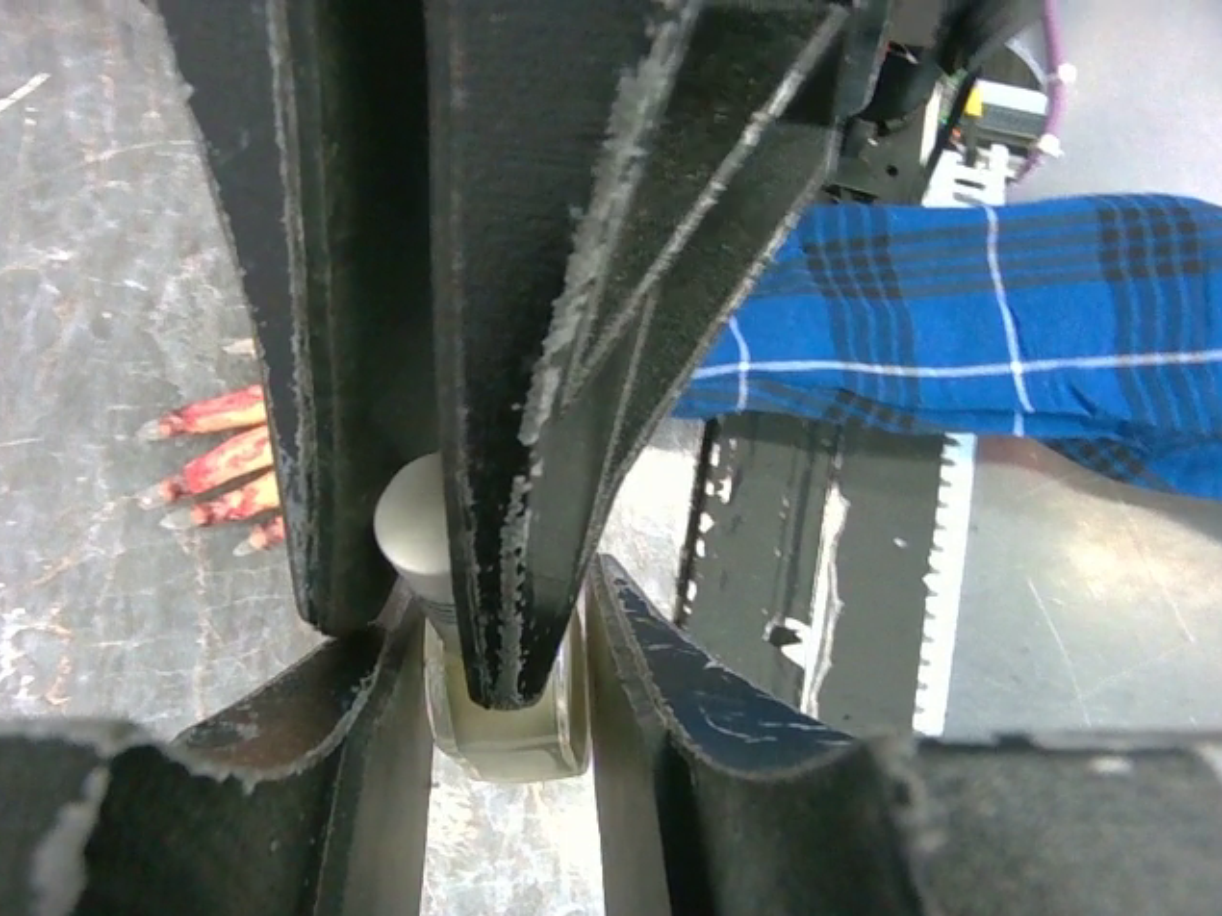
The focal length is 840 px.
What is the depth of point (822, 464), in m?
0.41
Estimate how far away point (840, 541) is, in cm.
39.8
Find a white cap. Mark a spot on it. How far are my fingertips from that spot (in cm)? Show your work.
Where the fingertips would meet: at (516, 568), depth ≈ 14.9 cm
White cap: at (408, 520), depth ≈ 9.0 cm
Forward = object depth - fingertip depth = 9.0 - 14.9 = -5.9 cm
Right of the fingertips ≈ -1.1 cm
Down from the fingertips ≈ -1.3 cm
Distance = √(forward² + right² + down²) = √((-5.9)² + (-1.1)² + (-1.3)²) = 6.1 cm
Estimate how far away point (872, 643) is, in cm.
39.1
